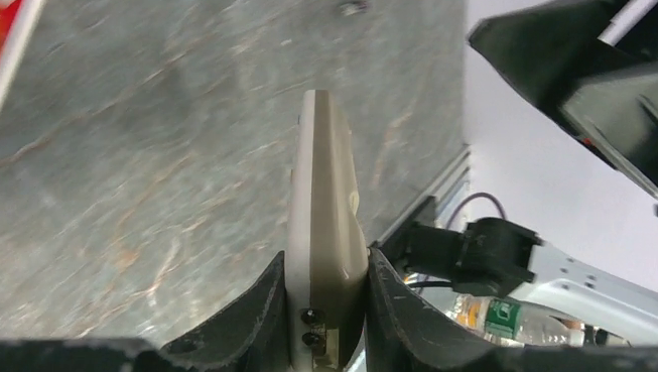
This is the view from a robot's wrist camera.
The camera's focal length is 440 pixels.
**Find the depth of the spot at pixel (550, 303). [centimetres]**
I'd estimate 47.0 centimeters.

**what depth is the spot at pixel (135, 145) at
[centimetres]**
22.2 centimeters or so.

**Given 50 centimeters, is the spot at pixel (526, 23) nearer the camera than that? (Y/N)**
Y

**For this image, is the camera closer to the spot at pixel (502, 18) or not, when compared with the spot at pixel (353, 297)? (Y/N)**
N

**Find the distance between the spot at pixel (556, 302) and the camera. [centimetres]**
I'd say 46.6 centimeters.

